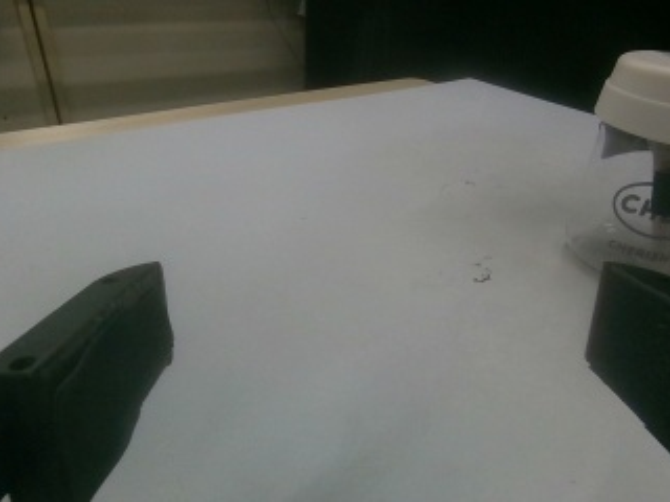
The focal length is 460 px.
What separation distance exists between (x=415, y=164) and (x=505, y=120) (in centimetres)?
19.9

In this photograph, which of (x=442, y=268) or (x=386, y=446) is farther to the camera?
(x=442, y=268)

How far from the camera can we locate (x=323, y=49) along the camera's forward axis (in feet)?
5.026

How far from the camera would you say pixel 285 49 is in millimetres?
1783

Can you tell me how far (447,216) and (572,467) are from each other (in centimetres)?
18.2

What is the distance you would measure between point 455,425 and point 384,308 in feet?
0.230

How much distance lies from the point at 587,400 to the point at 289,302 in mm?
139

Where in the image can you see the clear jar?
(654, 216)

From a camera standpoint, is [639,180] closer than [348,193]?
Yes

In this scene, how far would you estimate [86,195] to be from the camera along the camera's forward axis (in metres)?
0.298

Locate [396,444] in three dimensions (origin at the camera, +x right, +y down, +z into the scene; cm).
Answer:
(2.3, 7.1, 16.6)

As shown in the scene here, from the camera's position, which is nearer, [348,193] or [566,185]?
[348,193]

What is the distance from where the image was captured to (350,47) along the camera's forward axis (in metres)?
1.383

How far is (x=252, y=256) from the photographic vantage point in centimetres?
25.7

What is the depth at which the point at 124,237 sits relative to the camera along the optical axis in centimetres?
26.2

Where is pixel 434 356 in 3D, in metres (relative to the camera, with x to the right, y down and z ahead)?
(0.045, 0.047, 0.204)

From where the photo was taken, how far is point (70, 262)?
9.45 inches

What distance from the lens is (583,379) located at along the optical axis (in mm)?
199
